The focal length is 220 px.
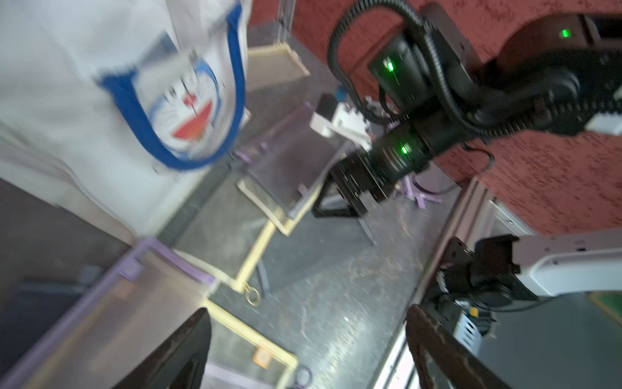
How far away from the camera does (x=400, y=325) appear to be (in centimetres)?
38.0

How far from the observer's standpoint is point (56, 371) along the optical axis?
9.78 inches

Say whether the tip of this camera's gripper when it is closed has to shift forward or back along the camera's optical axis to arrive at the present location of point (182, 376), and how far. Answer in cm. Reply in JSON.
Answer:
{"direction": "back", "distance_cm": 1.7}

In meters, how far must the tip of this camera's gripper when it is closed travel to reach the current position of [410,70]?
0.205

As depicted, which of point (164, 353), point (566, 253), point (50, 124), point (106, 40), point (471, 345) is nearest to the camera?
point (164, 353)

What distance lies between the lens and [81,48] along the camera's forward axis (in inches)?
11.46

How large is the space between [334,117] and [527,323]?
1.870ft

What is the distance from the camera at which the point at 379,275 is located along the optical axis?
1.338 ft

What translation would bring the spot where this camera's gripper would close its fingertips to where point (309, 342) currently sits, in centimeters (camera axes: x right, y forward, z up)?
(0.1, 23.5, -16.2)

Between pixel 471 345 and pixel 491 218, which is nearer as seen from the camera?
pixel 471 345

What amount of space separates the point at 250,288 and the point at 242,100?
0.272m

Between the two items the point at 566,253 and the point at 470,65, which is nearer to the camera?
the point at 470,65

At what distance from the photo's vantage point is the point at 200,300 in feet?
1.022

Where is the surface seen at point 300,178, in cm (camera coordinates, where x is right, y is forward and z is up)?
(-1.6, 44.9, 2.7)

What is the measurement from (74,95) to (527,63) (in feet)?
1.063

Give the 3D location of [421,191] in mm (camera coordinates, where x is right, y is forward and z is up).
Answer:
(270, 519, 4)

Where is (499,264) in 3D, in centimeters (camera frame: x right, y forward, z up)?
(27.5, 31.3, -9.6)

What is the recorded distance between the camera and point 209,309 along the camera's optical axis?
1.021 ft

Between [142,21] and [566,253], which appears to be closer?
[566,253]

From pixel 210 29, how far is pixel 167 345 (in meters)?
0.396

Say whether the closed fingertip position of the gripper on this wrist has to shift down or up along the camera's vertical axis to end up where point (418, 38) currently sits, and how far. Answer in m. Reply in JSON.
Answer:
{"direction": "up", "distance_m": 0.170}

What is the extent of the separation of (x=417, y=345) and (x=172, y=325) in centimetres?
32.8

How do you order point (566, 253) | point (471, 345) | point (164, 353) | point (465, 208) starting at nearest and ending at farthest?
point (164, 353), point (566, 253), point (471, 345), point (465, 208)

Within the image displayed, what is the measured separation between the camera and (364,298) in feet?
1.253

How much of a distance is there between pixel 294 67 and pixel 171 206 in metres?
0.438

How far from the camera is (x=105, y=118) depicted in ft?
0.611

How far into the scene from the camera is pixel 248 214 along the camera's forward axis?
15.33 inches
